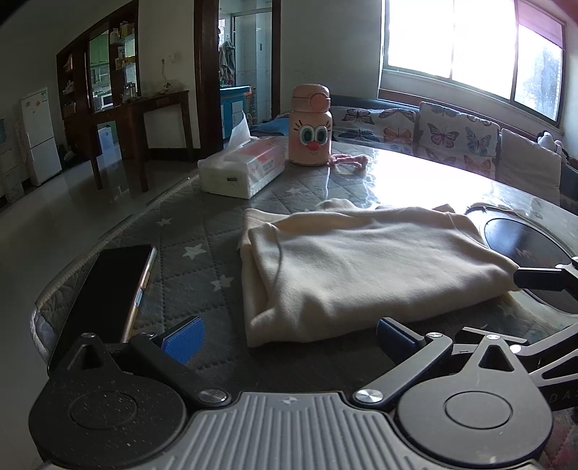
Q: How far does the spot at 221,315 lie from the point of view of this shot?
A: Roughly 21.0 cm.
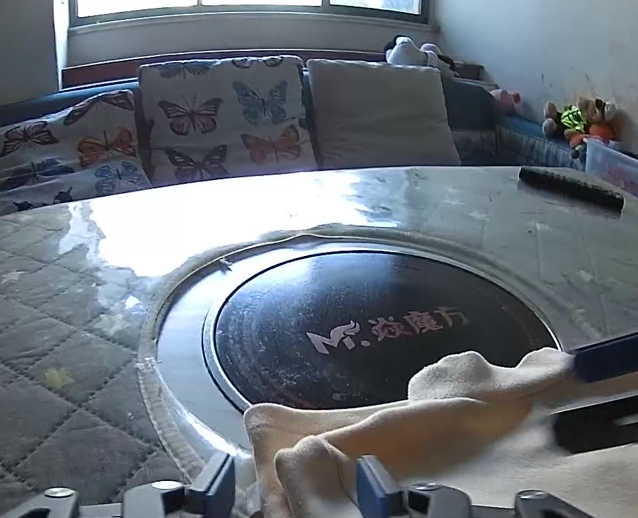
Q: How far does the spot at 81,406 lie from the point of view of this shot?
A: Roughly 23.1 cm.
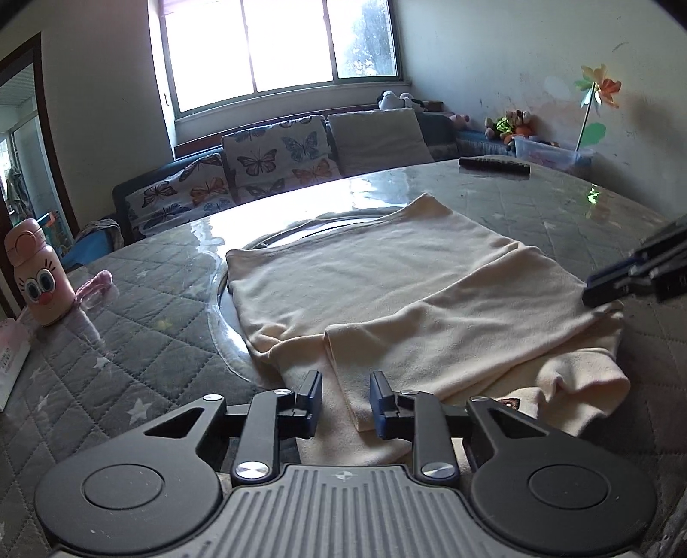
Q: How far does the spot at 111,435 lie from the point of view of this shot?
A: Roughly 17.3 cm.
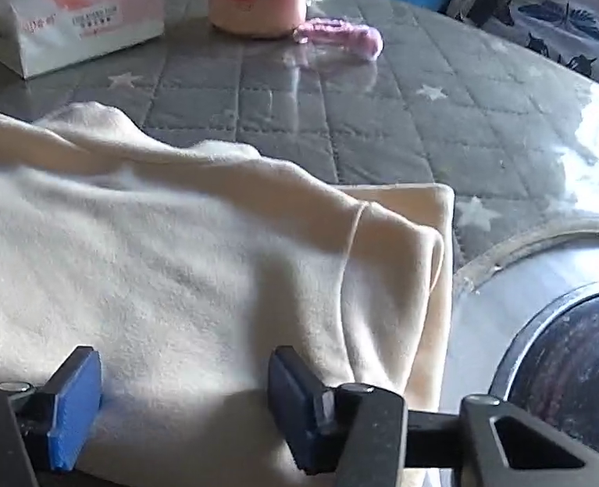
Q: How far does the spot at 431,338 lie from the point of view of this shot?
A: Roughly 20.9 cm.
